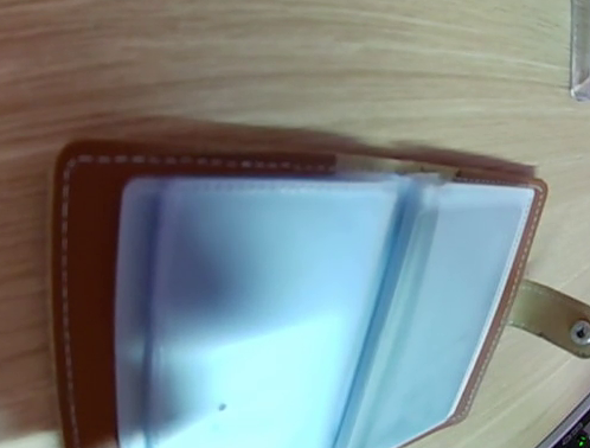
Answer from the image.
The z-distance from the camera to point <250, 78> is 9.1 cm.
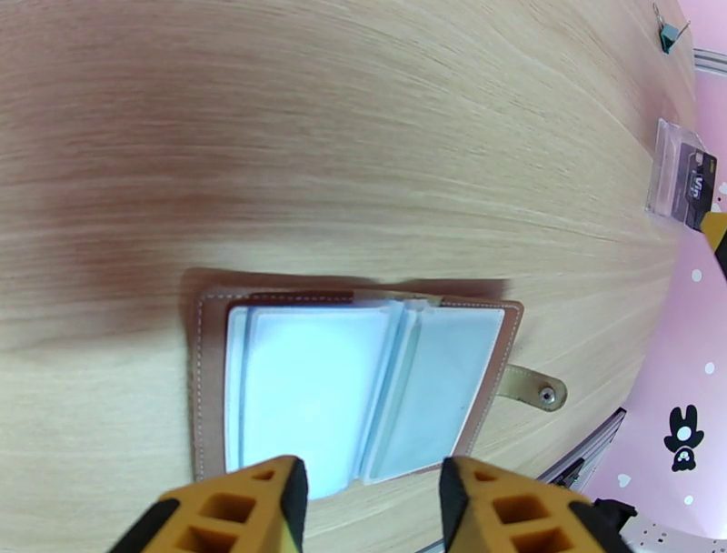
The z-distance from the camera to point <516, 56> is 14.6 cm.
